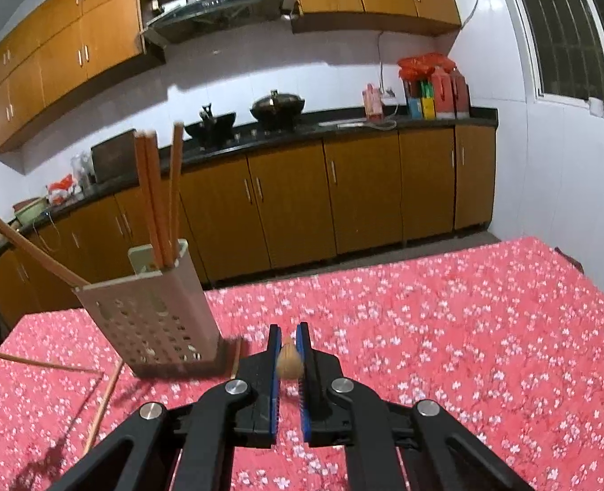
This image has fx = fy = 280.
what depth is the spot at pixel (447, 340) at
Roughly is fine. 11 inches
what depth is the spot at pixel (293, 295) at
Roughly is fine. 15 inches
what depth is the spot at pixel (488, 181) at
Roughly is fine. 58 inches
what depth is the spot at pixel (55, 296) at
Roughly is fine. 50 inches
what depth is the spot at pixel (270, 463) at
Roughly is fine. 7 inches
